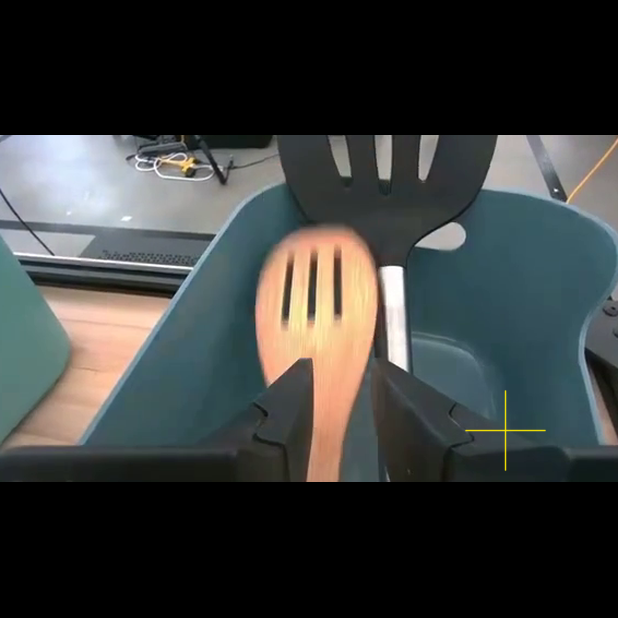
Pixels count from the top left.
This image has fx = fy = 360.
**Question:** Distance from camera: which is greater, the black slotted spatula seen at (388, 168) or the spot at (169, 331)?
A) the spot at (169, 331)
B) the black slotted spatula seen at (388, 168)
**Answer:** B

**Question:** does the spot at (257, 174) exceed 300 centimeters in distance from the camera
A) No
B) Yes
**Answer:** A

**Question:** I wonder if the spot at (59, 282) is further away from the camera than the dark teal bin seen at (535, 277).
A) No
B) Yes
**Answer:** B

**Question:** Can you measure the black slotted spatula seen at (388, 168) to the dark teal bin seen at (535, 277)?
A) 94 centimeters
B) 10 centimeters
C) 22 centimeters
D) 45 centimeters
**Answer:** B

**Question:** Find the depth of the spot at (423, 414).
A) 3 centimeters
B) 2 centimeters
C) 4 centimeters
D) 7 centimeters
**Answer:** D

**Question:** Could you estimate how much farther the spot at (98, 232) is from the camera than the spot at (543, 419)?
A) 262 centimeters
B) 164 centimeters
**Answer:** B

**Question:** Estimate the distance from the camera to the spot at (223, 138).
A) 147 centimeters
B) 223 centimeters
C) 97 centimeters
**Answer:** B

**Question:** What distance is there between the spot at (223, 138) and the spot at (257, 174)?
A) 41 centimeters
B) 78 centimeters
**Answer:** A

